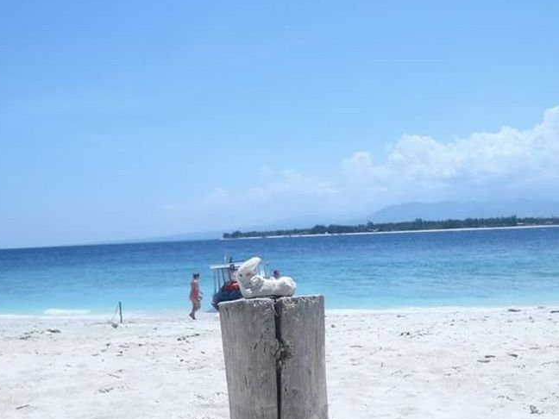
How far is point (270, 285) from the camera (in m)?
3.570
